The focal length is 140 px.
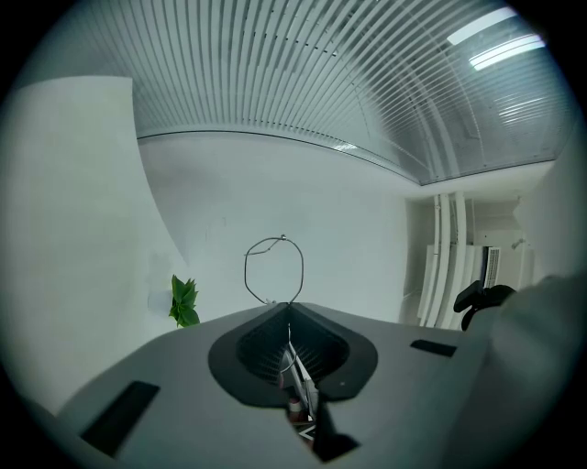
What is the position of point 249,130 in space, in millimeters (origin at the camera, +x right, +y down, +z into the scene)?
(-156, -363, 405)

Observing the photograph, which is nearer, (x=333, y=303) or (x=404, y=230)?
(x=333, y=303)

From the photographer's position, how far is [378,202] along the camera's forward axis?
1.031 metres

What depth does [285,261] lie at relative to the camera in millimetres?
735

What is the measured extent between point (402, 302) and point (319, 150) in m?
1.774

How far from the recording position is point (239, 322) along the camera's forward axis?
7.1 centimetres

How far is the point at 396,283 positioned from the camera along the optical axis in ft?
3.875

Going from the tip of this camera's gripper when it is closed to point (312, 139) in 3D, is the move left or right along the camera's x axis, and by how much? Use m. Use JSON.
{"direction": "right", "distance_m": 0.063}

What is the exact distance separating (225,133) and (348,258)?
3.112ft

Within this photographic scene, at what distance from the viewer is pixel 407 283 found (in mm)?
1286

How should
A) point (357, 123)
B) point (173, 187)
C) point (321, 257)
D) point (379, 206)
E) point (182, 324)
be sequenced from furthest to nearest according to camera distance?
1. point (379, 206)
2. point (321, 257)
3. point (173, 187)
4. point (357, 123)
5. point (182, 324)

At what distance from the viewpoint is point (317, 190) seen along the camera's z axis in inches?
31.70

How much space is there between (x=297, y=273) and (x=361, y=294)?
1.978 feet

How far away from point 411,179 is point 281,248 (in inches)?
40.54

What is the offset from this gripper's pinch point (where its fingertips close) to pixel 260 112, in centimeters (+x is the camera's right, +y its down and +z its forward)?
(-12.2, -46.6, 26.2)

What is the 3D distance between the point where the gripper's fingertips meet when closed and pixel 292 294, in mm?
702

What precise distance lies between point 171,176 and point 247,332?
2.560 feet

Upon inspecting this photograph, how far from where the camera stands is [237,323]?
0.070 metres

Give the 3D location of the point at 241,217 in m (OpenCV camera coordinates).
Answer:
(-0.259, -0.081, 0.650)

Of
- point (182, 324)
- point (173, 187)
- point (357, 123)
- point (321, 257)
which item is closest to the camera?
point (182, 324)

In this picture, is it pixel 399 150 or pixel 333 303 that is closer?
pixel 399 150

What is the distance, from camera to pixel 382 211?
1060 mm

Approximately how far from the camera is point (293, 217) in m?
0.751

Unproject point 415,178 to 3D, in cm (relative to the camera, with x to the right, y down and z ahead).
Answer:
(92.3, -42.7, 81.3)

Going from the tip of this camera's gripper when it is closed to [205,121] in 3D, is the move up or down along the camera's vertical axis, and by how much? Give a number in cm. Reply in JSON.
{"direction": "up", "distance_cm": 43.1}

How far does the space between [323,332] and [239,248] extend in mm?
649
